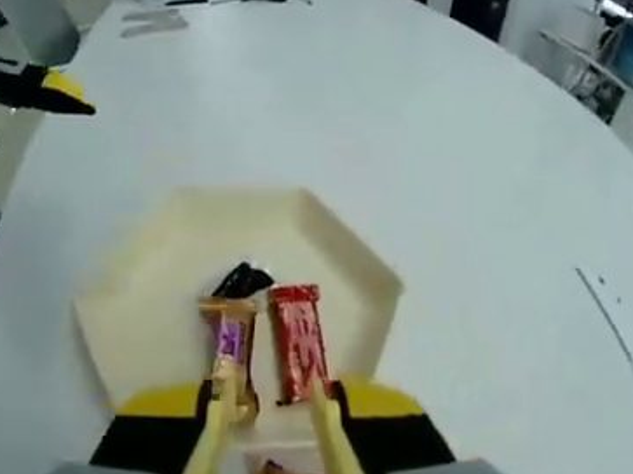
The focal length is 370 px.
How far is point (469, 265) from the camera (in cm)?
29.6
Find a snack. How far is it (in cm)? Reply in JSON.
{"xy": [300, 344], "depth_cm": 21.9}
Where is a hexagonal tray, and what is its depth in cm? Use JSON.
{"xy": [145, 333], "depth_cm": 22.9}
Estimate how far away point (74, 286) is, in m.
0.253
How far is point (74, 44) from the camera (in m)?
1.253
